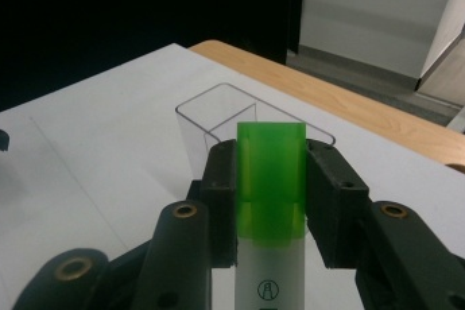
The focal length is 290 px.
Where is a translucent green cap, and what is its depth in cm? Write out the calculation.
Location: (270, 140)
Edges: (271, 123), (271, 245)
Size in the image = 245 - 123 = 122 px
True size ≈ 3.9 cm
Distance from the camera = focal length · true size / size in the image = 290 · 3.9 / 122 = 9.3 cm
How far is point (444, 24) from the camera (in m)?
1.469
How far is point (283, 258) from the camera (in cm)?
9.2
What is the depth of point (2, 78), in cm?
76.4
